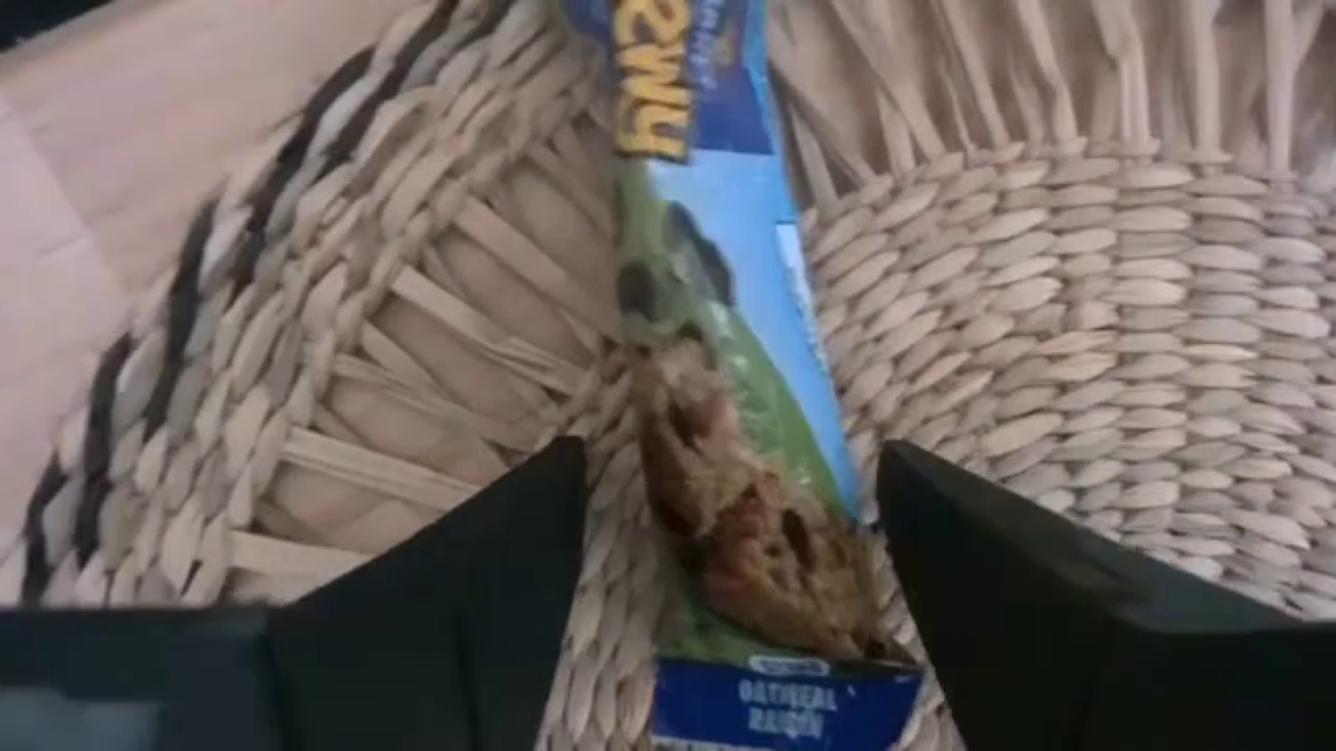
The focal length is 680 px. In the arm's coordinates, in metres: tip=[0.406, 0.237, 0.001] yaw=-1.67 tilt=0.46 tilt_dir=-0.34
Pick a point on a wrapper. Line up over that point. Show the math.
Wrapper: pixel (785, 676)
Spot straight below the gripper: (730, 486)
Offset right in the picture ≈ 0.003 m
Offset up in the picture ≈ -0.025 m
Picture right, in the arm's axes = (cos(yaw), sin(yaw)) = (cos(-1.67), sin(-1.67)) = (-0.099, -0.995)
Picture up, in the arm's axes = (-sin(yaw), cos(yaw)) = (0.995, -0.099)
Move = offset right · picture right + offset up · picture up = 0.003 · (-0.099, -0.995) + (-0.025) · (0.995, -0.099) = (-0.025, -0.001) m
Target = tip + move = (0.406, 0.237) + (-0.025, -0.001) = (0.381, 0.236) m
Length of the move = √((-0.025)² + (-0.001)²) = 0.025 m
Lined up to begin with (within 0.02 m)? 0.025 ≥ 0.02, so no
